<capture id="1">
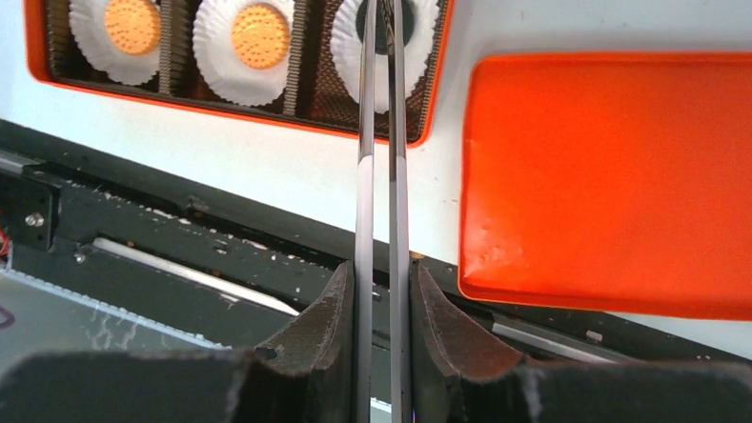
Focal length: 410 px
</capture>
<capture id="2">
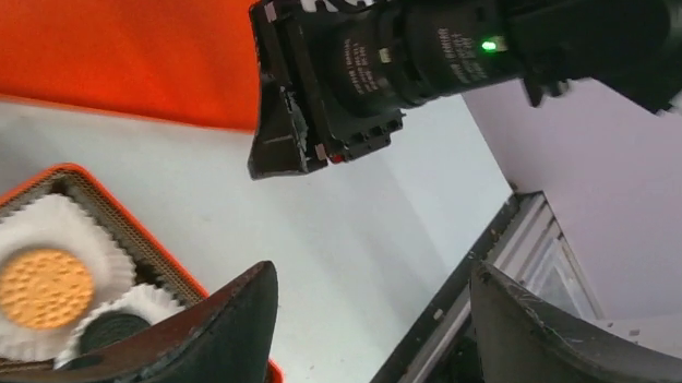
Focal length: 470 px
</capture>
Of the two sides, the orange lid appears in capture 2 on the left.
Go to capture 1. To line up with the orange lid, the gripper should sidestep right.
